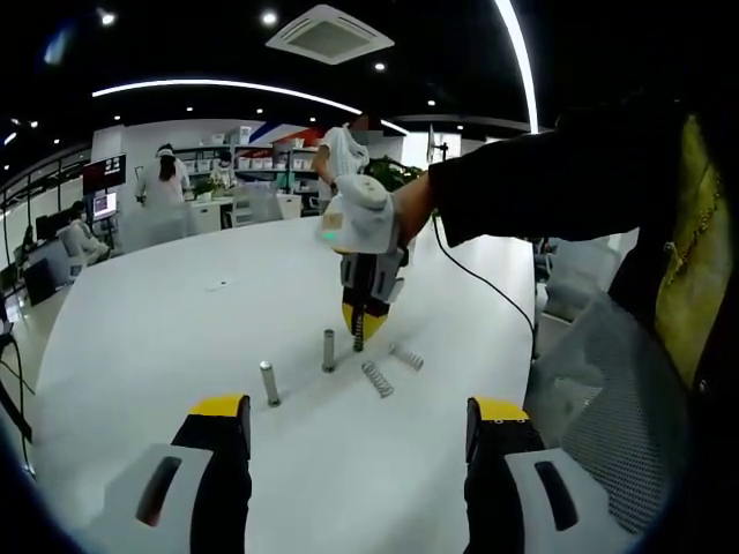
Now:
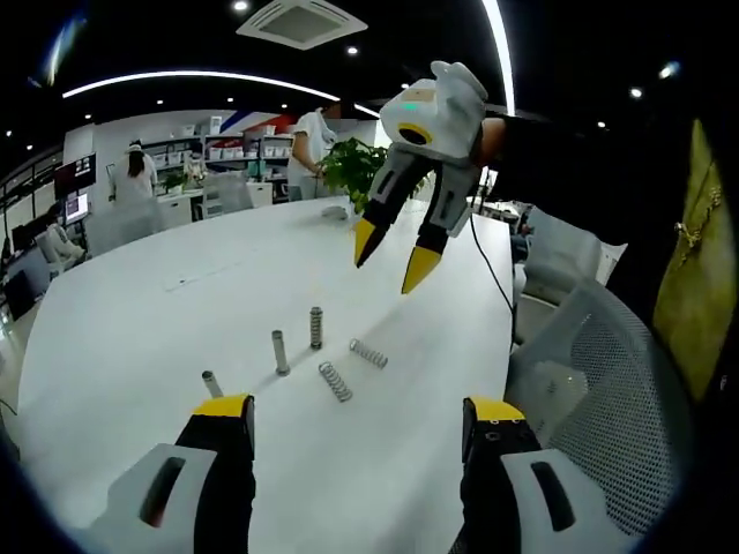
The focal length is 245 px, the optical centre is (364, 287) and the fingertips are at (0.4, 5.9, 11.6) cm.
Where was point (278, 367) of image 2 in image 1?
[325, 364]
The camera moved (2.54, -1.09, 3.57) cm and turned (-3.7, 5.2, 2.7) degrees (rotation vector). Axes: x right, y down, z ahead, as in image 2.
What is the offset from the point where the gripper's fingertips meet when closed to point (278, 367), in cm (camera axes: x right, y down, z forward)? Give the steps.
Match in image 1: (325, 364)
Lens distortion: too large to triangulate
Depth ≈ 25.3 cm
Right of the camera ≈ -9.6 cm
Down from the camera ≈ 9.0 cm
From the fingertips = (right, down, depth) - fingertips = (-9.6, 9.0, 25.3) - (0.4, 5.9, 11.6) = (-10.0, 3.1, 13.7) cm
Between the fingers? no
